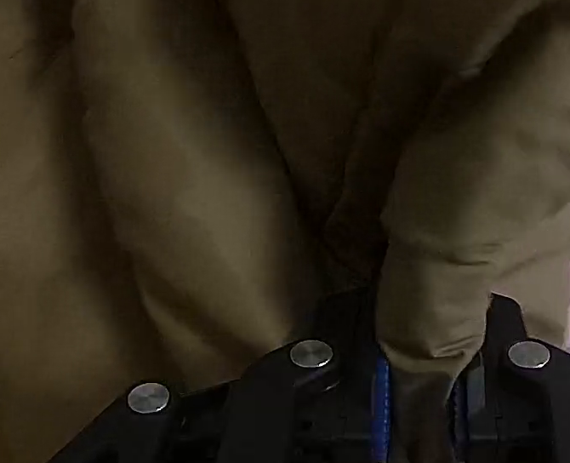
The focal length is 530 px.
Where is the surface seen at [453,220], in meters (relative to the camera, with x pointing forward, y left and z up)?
(0.072, -0.024, 0.001)

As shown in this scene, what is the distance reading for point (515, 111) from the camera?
6.7cm

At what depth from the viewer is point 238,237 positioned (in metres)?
0.11

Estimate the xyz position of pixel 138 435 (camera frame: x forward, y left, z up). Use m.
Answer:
(0.068, 0.022, -0.029)

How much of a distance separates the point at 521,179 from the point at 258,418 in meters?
0.05

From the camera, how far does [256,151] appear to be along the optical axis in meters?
0.12

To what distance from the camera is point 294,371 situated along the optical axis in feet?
0.27

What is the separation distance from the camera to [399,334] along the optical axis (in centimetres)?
8.0

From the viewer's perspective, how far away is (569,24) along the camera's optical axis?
0.205 ft

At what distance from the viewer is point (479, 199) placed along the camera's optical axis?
7.0 centimetres

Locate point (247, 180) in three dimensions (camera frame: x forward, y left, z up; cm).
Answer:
(11.7, 0.9, 1.1)

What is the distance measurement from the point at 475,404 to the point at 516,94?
47 mm

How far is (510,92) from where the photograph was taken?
0.07m

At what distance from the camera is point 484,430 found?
69 mm

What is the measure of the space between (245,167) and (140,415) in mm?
63
